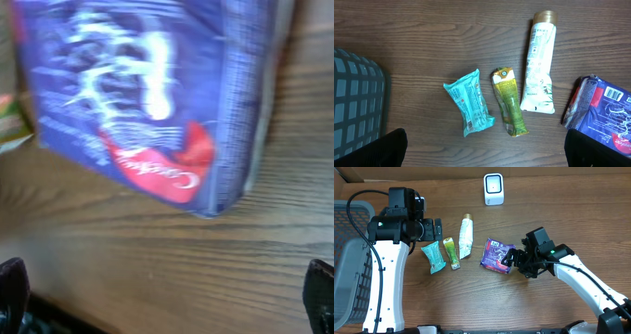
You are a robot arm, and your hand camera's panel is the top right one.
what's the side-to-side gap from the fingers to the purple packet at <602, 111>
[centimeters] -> Just about 22.7 centimeters to the right.
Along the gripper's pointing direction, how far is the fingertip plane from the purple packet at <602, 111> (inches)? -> Still 6.3 inches.
